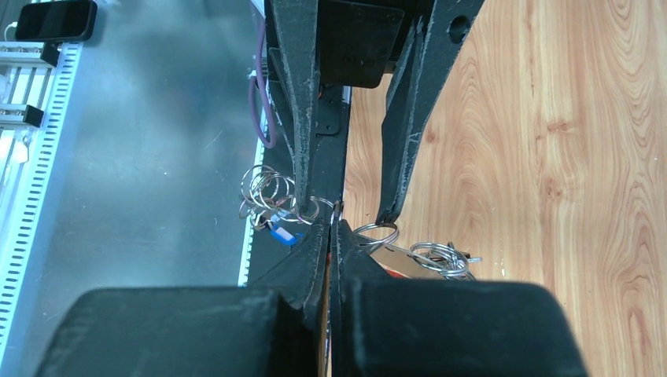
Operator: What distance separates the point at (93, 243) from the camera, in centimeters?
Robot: 50.0 cm
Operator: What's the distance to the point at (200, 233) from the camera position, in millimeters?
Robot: 481 mm
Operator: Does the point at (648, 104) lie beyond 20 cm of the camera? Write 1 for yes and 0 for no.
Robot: 1
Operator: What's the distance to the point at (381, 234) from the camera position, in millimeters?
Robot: 450 mm
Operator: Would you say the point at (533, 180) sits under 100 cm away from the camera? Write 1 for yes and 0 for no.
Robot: 1
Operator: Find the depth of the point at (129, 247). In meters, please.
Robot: 0.491 m
